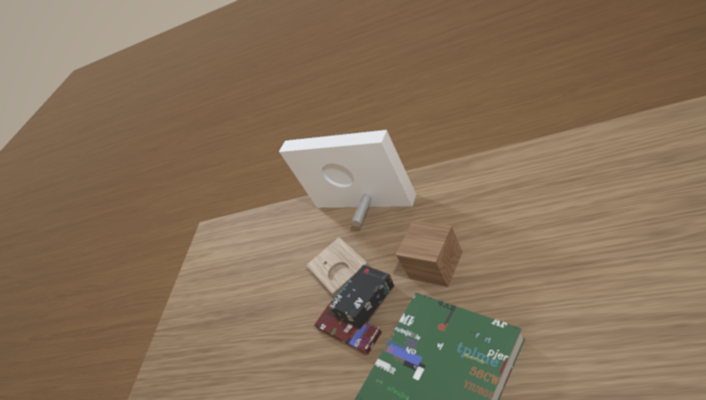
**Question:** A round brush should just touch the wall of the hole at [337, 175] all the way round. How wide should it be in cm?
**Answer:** about 5.0 centimetres

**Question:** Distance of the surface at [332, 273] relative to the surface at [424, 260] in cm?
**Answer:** about 15.4 centimetres

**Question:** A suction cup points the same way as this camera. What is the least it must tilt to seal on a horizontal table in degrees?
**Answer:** about 50 deg

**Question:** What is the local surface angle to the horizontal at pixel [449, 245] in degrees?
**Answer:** about 90 deg

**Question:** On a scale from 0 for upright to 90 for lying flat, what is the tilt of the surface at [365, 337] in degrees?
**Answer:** about 90 deg

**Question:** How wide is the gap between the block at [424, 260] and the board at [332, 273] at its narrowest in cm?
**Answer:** about 6.1 centimetres

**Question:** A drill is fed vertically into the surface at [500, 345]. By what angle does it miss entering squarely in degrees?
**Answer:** about 0 deg

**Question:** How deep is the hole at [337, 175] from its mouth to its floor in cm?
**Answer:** about 0.5 centimetres

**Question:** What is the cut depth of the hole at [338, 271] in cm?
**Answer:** about 0.6 centimetres

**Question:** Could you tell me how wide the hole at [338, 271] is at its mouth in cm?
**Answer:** about 3.1 centimetres

